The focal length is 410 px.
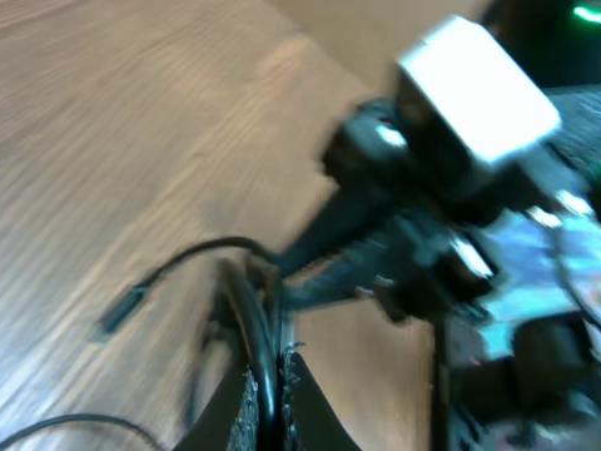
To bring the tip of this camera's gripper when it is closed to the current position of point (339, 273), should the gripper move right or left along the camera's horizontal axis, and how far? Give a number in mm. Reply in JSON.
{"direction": "right", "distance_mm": 22}

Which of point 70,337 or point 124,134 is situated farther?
point 124,134

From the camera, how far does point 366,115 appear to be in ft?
0.594

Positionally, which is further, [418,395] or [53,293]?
[418,395]

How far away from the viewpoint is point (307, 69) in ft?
2.289

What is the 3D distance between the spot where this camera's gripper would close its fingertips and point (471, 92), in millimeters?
92

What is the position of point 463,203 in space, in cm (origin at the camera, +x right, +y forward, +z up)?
(6.3, 16.2, 0.9)

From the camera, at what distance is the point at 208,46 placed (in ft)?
1.835

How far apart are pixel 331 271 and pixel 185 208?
0.854ft

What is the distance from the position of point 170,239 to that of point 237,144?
0.170 meters

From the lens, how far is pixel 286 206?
1.580ft

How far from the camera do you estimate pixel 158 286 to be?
1.091 feet

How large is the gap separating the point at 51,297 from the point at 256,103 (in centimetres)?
37.2

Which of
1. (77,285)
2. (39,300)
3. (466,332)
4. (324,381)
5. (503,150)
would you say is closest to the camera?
(503,150)

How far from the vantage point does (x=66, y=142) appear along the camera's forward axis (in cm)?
34.9

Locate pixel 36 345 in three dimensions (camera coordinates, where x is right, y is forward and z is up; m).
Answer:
(-0.175, 0.258, -0.080)

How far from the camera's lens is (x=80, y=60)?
408 mm

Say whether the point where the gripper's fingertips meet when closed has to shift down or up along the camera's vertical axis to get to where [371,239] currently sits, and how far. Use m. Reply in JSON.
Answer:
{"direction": "up", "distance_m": 0.028}

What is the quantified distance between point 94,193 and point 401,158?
0.906 ft

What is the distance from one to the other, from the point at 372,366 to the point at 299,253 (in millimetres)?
306

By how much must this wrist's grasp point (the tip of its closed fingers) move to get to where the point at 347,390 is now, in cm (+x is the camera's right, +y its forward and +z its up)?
(5.2, 29.9, -12.5)

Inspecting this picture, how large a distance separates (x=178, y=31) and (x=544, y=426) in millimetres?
603

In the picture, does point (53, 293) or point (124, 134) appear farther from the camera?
point (124, 134)

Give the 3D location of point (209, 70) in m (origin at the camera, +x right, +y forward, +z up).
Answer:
(-0.120, 0.531, 0.205)

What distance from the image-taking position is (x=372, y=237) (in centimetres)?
16.5

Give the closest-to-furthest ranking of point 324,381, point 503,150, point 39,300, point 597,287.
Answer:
point 503,150
point 39,300
point 324,381
point 597,287

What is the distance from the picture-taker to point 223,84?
535 mm
